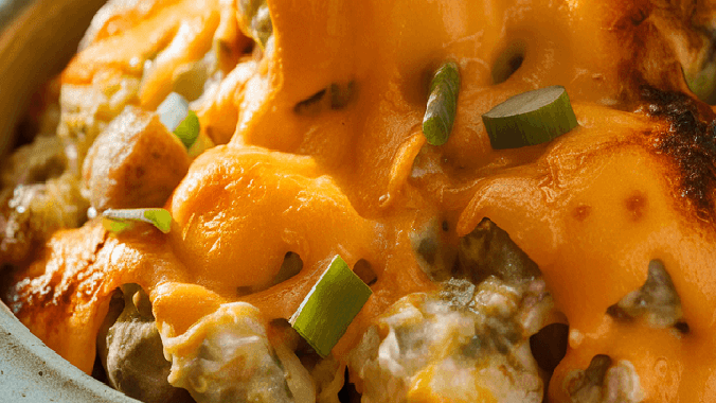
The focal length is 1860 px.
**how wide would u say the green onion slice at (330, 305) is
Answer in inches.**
The green onion slice at (330, 305) has a width of 0.4 in.

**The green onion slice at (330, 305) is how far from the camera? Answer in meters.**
The green onion slice at (330, 305) has a depth from the camera of 0.338 m.

